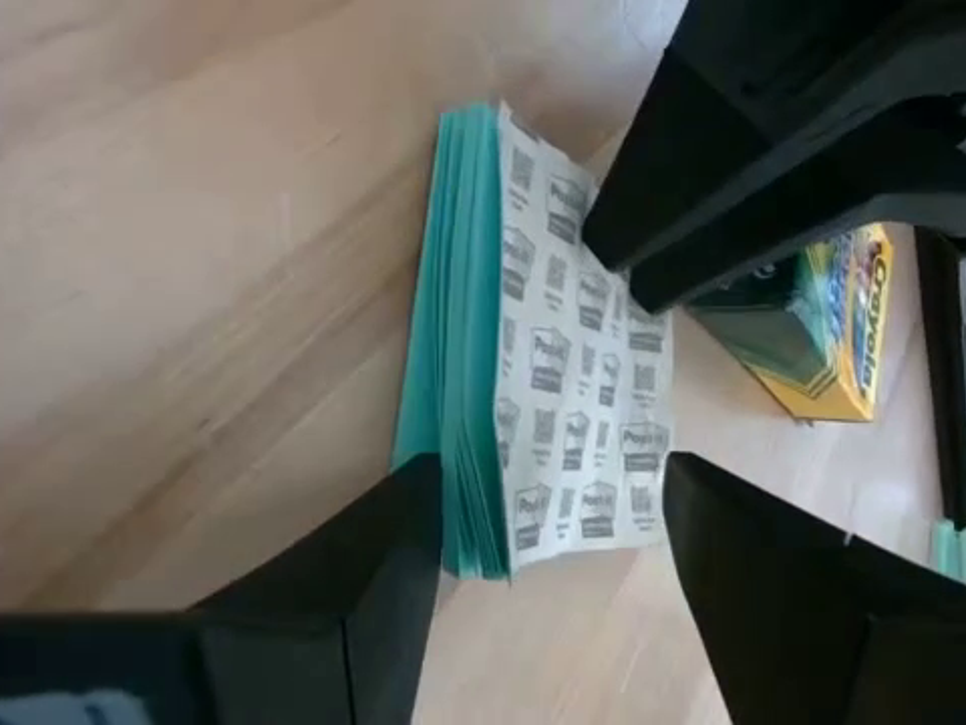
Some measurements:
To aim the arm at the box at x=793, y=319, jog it 2.7 inches right and 0.3 inches up.
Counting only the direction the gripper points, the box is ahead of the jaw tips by 2.7 inches.
